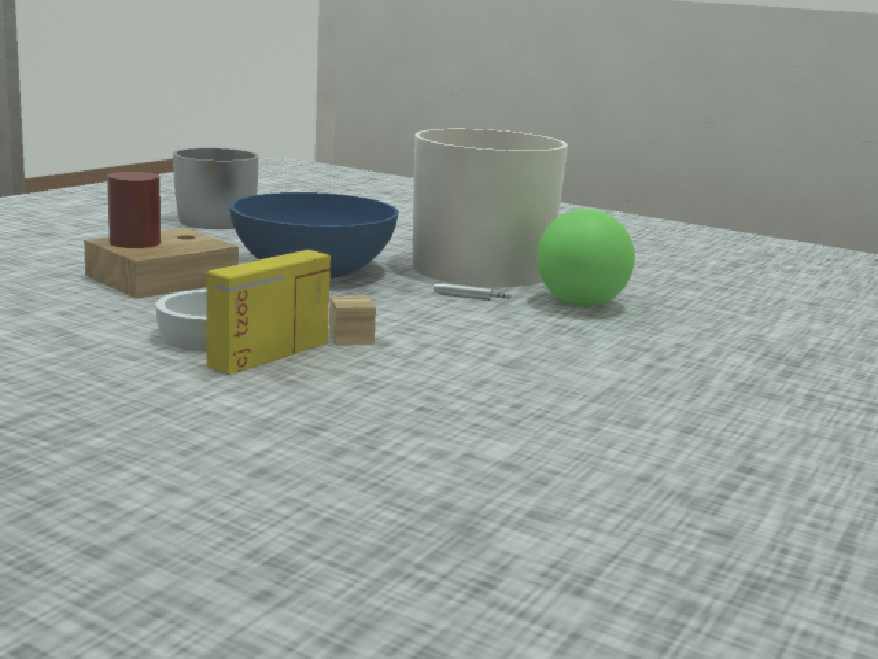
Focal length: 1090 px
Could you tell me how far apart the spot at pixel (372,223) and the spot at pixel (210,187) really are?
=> 20 centimetres
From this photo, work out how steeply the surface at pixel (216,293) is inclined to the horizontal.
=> 90 deg
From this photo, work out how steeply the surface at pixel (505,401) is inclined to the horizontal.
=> 0 deg
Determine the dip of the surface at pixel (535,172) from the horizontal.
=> 89 deg
